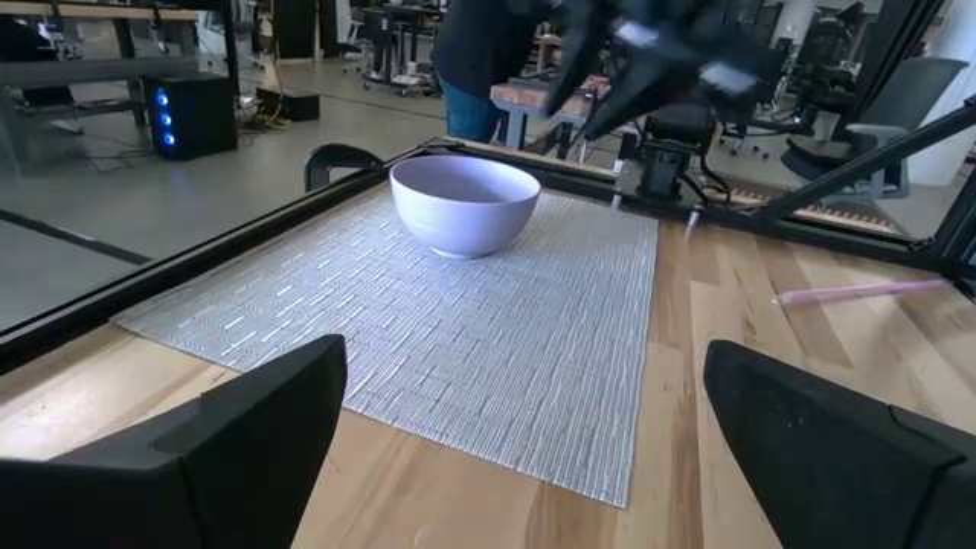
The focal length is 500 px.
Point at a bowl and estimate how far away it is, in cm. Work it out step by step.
Position in the image: (465, 226)
Endpoints: (397, 207), (532, 207)
Apparent size = 532 - 397 = 135 px
Actual size ≈ 12.5 cm
Depth = focal length × actual size / apparent size = 500 × 12.5 / 135 = 46.3 cm
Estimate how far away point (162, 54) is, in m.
3.413
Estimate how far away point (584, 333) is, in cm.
41.1
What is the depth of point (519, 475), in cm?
27.6
